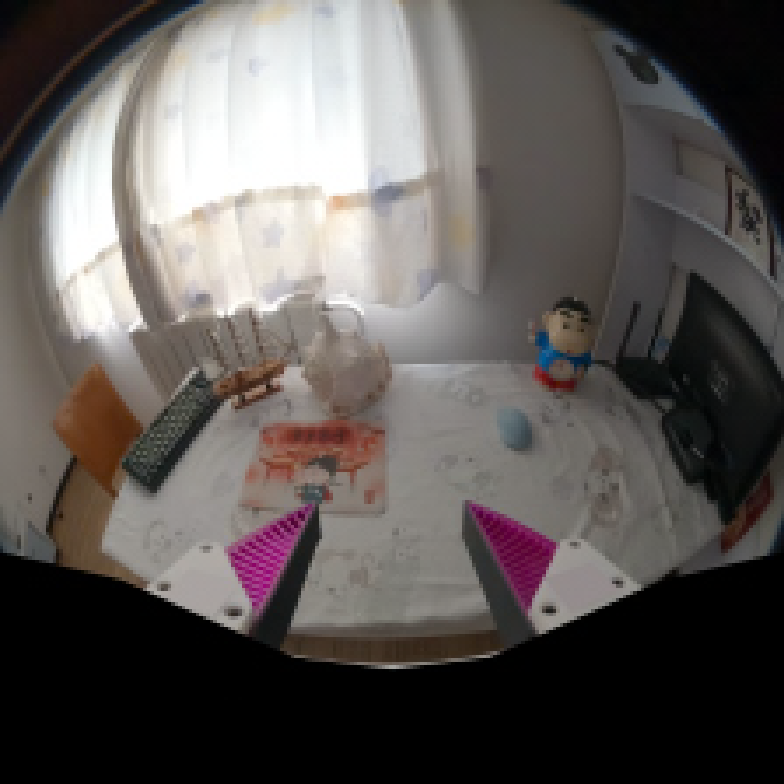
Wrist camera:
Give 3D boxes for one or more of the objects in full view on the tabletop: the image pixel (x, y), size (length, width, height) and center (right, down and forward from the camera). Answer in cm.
- blue egg-shaped object: [512, 425], [9.0, 5.8, 2.9], [24.0, 7.1, 56.8] cm

